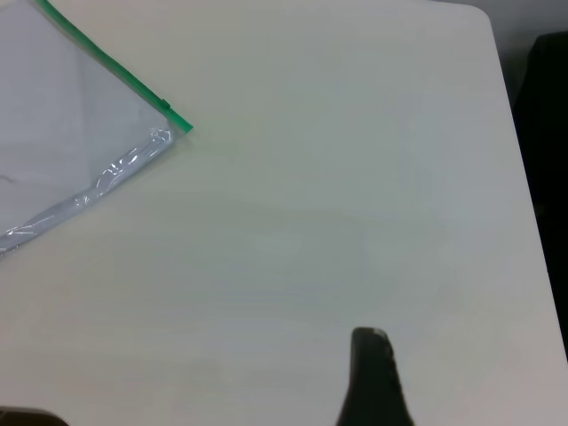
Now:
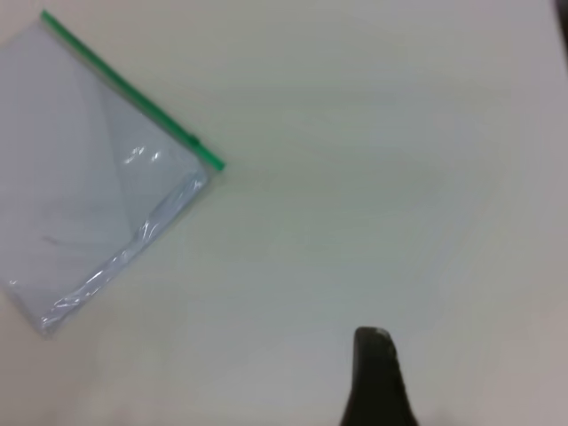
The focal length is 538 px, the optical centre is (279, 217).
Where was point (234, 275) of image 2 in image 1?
[190, 224]
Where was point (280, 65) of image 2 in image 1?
[252, 53]
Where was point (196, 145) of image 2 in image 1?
[166, 109]
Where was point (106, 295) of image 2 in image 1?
[56, 233]
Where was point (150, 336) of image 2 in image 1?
[97, 274]
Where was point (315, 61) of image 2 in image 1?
[285, 53]
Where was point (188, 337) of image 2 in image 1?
[137, 277]
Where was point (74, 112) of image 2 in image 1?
[49, 71]
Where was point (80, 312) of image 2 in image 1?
[26, 246]
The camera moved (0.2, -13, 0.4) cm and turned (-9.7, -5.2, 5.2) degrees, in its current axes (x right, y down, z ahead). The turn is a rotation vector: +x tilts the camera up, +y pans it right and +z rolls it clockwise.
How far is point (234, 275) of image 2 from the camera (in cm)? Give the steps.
Match in image 1: (190, 224)
Lens distortion: small
Corrected for the turn = (190, 224) rotated by (9.7, 5.2, -5.2) degrees = (236, 139)
Parallax in y = 139 − 275 = -136 px
Pixels from centre = 139 − 217 = -78 px
Depth = (focal length × move down − pixels from centre × move ahead) ÷ parallax = (538 × (-13) − (-78) × 0.4) ÷ (-136) = (-6994 − (-31.2)) ÷ (-136) = -6962.8 ÷ (-136) = 51.2 cm
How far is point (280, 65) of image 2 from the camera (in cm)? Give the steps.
Match in image 1: (252, 53)
Lens distortion: small
Corrected for the turn = (252, 53) rotated by (9.7, 5.2, -5.2) degrees = (281, -51)
Parallax in y = -51 − 65 = -116 px
Pixels from centre = -51 − 217 = -268 px
Depth = (focal length × move down − pixels from centre × move ahead) ÷ parallax = (538 × (-13) − (-268) × 0.4) ÷ (-116) = (-6994 − (-107.2)) ÷ (-116) = -6886.8 ÷ (-116) = 59.4 cm
